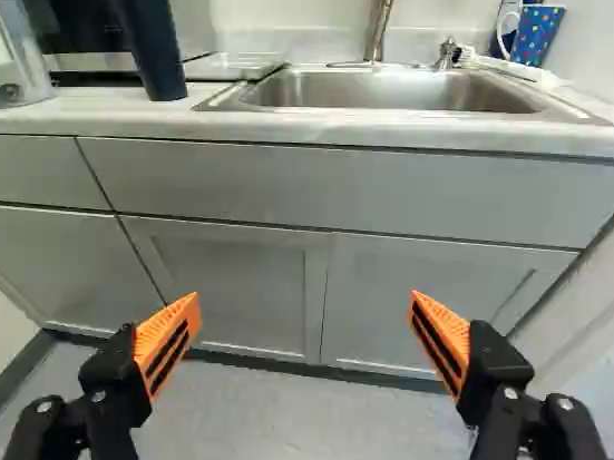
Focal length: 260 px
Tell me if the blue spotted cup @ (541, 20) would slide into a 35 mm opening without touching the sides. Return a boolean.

false

